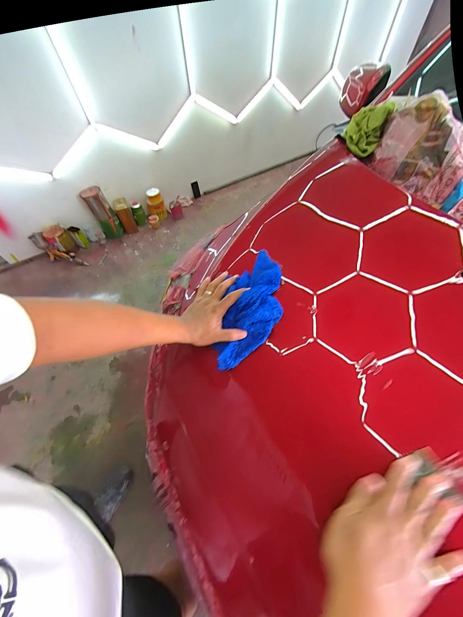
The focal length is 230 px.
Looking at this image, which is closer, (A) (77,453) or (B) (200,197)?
(A) (77,453)

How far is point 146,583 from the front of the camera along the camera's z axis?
544mm

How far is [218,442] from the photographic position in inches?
24.70

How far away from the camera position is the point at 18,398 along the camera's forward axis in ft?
4.562

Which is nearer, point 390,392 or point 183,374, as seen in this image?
point 183,374

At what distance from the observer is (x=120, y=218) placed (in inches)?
89.62

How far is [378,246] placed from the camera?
1422mm

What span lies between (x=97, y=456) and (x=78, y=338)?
118.3 cm

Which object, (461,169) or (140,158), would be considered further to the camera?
(140,158)

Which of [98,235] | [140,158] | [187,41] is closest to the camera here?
[187,41]

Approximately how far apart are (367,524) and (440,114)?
0.834 metres

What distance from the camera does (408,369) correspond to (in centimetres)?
148.7

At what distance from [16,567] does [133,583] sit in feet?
1.878

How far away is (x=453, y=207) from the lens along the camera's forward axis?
501mm

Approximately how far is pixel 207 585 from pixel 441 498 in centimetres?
42.0

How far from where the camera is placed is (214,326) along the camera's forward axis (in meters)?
0.472

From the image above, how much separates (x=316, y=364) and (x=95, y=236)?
2357 millimetres

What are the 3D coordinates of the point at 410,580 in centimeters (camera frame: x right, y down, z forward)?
(21.1, 32.0, 26.7)

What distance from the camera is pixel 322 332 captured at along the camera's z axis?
1.563m

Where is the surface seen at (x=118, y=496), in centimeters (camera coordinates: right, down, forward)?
(-51.2, 85.1, 102.8)

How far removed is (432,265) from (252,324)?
1.527 meters

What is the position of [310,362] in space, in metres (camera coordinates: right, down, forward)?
(0.513, 0.352, 1.466)

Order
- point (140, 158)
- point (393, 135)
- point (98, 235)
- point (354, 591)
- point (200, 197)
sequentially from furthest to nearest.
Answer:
point (200, 197) → point (98, 235) → point (140, 158) → point (393, 135) → point (354, 591)
